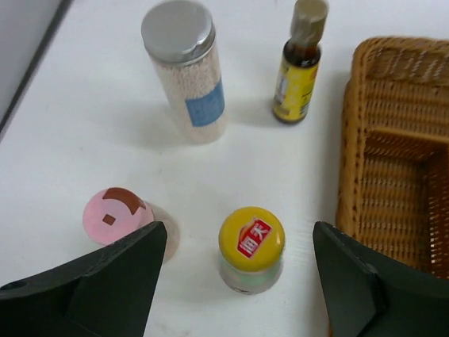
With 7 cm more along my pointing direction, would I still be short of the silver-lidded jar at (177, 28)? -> yes
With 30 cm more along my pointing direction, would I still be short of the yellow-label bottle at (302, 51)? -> no
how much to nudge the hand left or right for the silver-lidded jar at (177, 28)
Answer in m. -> left 0.052 m
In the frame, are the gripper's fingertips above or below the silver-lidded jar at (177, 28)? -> below
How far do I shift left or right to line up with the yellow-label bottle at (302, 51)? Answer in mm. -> right 54 mm
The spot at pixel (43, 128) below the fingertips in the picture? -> no
